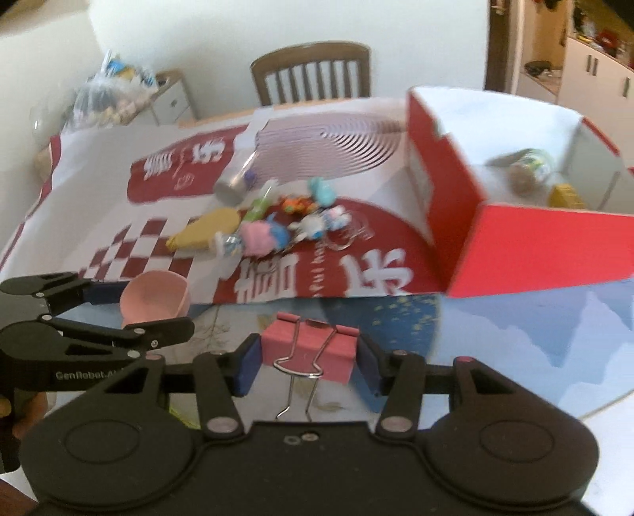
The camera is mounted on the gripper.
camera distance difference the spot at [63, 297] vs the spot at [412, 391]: 0.092 m
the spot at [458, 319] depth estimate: 0.226 m
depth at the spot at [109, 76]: 0.615 m
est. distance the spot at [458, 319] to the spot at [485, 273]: 0.047 m
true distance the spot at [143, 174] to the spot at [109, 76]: 0.577 m
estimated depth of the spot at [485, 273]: 0.204 m
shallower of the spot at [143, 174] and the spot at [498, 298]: the spot at [498, 298]
